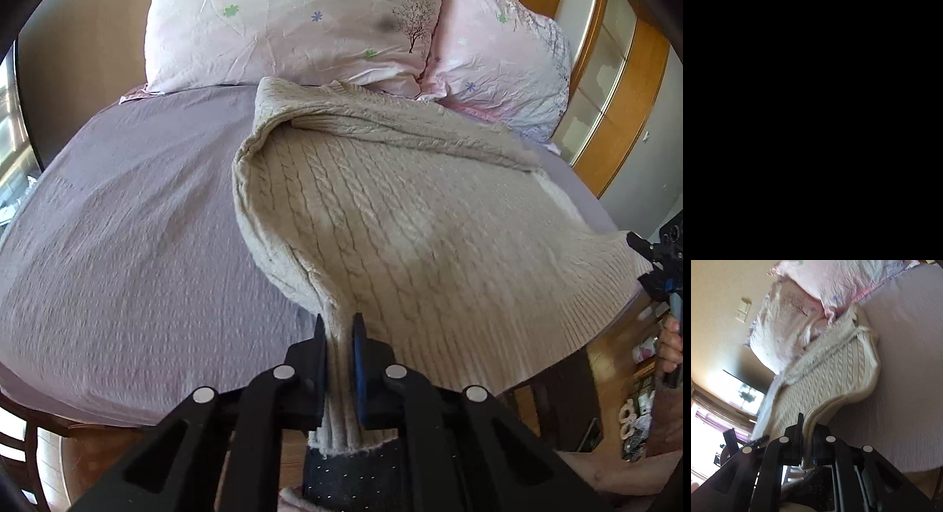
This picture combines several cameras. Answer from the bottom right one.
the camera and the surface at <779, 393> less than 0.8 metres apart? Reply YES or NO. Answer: YES
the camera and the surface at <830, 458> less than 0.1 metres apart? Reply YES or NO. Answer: YES
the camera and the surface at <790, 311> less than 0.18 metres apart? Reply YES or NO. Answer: NO
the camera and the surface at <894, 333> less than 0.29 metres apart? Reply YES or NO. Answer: YES
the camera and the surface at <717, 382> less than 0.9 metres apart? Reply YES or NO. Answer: NO
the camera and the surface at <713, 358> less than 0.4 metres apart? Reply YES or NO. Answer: NO
